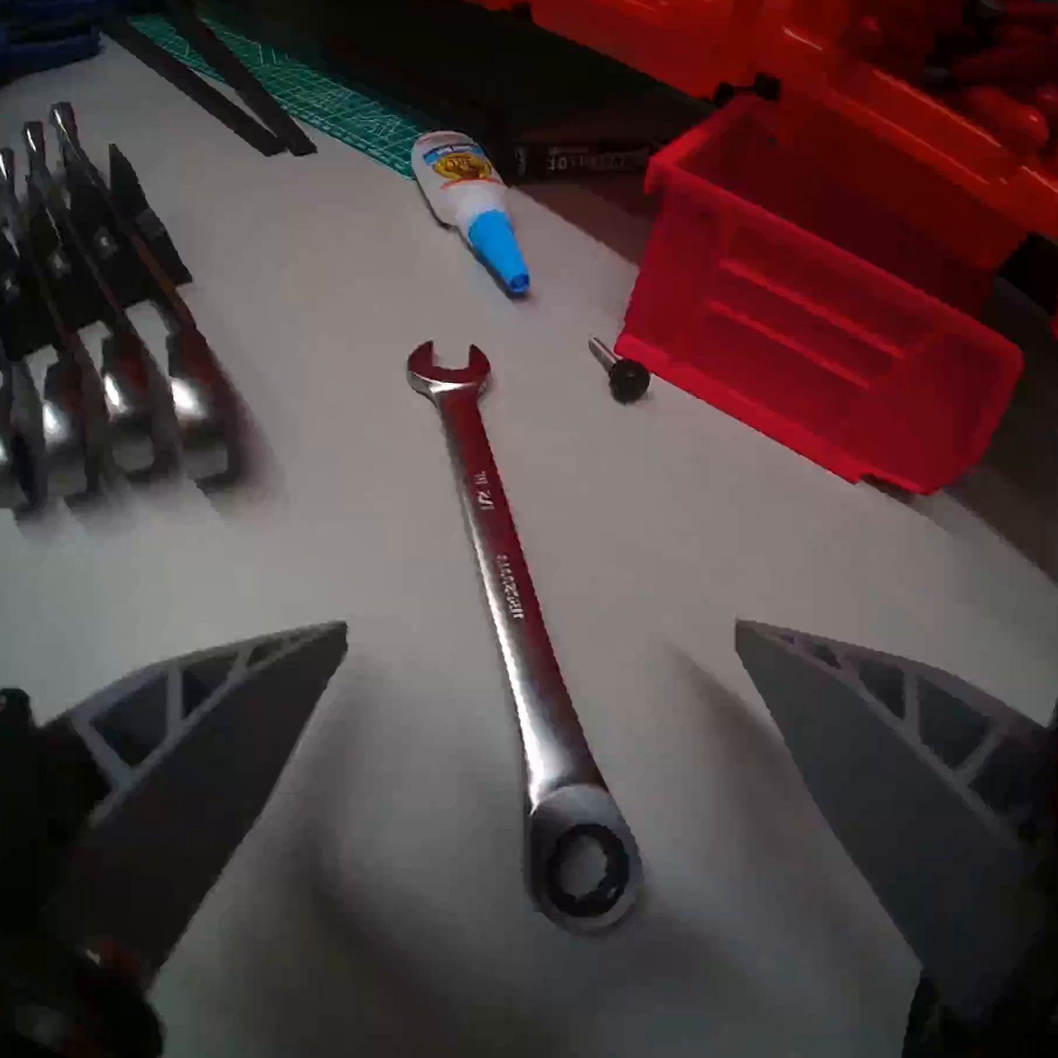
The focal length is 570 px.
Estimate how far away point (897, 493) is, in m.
0.20
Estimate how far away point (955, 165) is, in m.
0.13
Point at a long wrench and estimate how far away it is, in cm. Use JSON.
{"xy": [574, 822], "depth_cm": 12.4}
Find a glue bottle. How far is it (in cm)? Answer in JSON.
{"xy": [460, 183], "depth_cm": 23.8}
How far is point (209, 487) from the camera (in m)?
0.16
